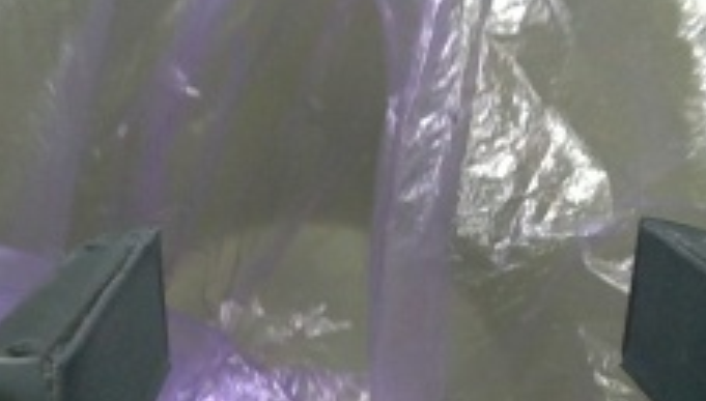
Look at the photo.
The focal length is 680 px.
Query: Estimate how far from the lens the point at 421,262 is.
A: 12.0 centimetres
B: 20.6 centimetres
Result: A
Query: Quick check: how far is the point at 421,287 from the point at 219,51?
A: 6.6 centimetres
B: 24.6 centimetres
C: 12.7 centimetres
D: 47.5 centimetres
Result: A
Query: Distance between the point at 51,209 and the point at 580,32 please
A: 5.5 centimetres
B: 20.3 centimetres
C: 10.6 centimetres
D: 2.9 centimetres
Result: C
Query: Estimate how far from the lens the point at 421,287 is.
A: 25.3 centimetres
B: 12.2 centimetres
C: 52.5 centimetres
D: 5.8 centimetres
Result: B
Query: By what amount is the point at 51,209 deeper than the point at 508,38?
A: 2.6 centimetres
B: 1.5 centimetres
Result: A
